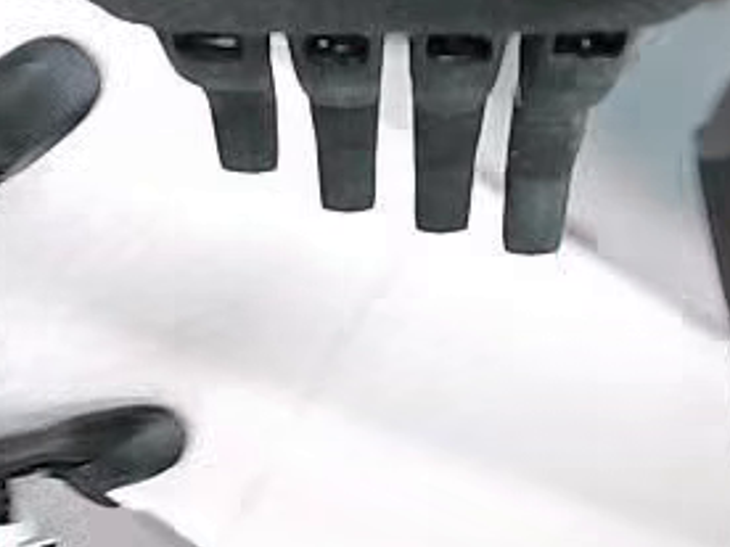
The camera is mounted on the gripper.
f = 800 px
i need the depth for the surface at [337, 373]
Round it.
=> The range from the camera to the surface at [337, 373] is 68 cm.
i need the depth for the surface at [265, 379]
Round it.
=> The range from the camera to the surface at [265, 379] is 66 cm.
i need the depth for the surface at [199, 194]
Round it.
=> The range from the camera to the surface at [199, 194] is 61 cm.
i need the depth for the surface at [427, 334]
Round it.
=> The range from the camera to the surface at [427, 334] is 71 cm.
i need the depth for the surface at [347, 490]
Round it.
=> The range from the camera to the surface at [347, 490] is 72 cm.
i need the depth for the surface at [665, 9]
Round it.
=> The range from the camera to the surface at [665, 9] is 7 cm.
